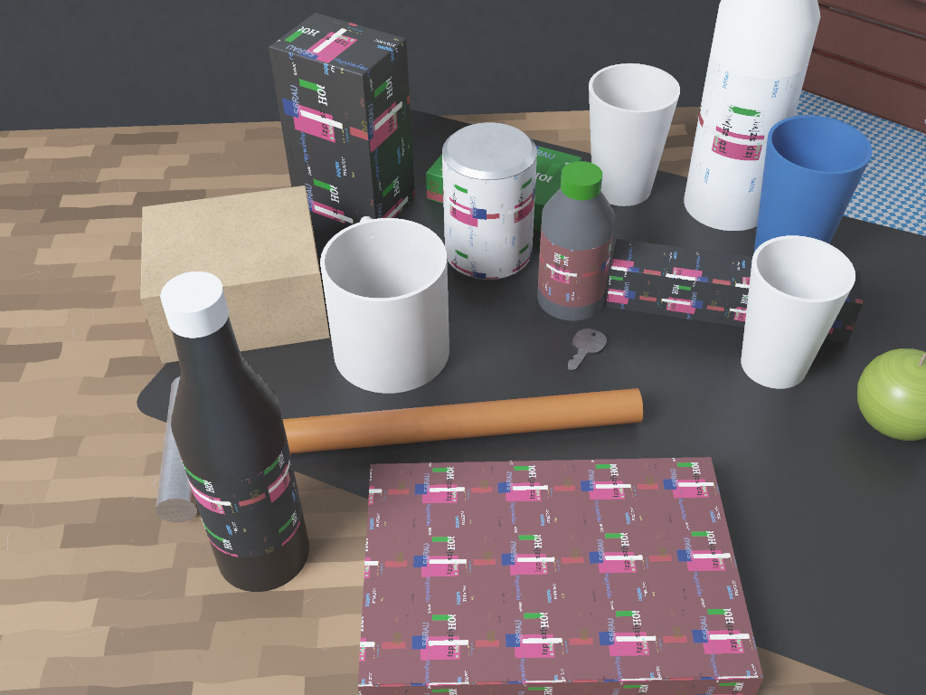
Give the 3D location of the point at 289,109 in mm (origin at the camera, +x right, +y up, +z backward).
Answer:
(-143, 196, -836)

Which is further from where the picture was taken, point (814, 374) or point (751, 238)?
point (751, 238)

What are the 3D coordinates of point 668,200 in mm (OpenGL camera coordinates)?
(186, 133, -914)

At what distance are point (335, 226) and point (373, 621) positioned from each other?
0.404m

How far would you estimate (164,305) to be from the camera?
0.489 meters

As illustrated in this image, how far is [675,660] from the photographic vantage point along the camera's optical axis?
0.578 m

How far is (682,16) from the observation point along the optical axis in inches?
44.70

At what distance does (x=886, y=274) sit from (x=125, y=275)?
25.10 inches

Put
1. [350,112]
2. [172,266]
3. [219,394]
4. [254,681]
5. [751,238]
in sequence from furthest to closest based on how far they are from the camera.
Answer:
[751,238]
[350,112]
[172,266]
[254,681]
[219,394]

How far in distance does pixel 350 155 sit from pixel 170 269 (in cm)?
18.0

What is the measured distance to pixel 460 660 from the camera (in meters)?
0.580

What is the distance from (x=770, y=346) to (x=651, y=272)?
0.110 meters

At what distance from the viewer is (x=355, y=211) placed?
87.6 cm

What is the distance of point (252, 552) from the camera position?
60.9cm

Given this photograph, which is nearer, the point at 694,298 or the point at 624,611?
the point at 624,611

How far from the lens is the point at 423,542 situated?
63.5 cm

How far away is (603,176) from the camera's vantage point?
89.3cm
